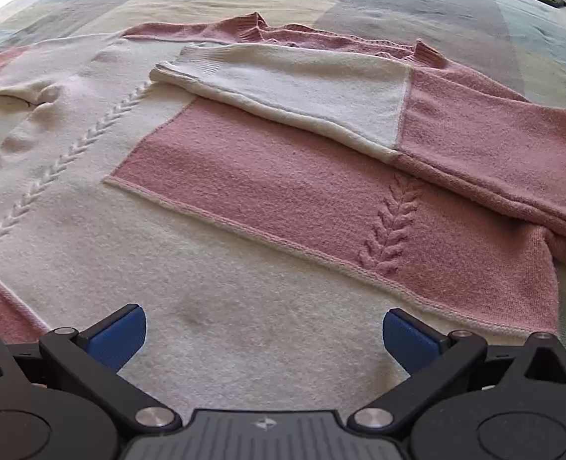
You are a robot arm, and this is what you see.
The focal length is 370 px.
<question>camera to the surface at (210,321) distance pls
Measure in cm. Digits only.</question>
<answer>16.9</answer>
<question>Who's closer to the camera, the surface at (482,345) or the surface at (338,455)?</question>
<answer>surface at (338,455)</answer>
<question>If I drew a straight line from the surface at (75,165) to the surface at (268,216), how long would it be (cm)? Digits only.</question>
<answer>15.3</answer>
